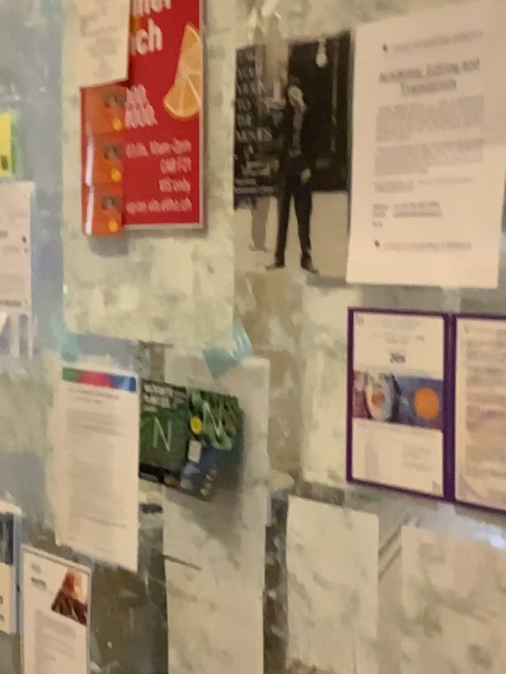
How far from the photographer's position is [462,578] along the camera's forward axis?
4.22ft

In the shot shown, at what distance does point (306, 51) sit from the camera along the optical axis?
1.39 metres

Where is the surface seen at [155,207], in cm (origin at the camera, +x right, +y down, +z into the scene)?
(-14, -19, 163)

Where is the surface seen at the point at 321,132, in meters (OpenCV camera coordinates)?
(0.08, -0.25, 1.38)

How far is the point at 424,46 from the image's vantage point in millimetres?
1252

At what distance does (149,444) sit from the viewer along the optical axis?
1651 millimetres

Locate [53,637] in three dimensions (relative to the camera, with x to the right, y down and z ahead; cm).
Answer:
(-33, 50, 189)

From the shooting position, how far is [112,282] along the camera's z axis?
5.75 feet

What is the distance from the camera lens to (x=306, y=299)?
1.41 m

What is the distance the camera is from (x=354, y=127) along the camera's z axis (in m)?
1.33

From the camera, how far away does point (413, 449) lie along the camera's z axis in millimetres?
1303

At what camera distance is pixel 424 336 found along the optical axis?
1271 millimetres
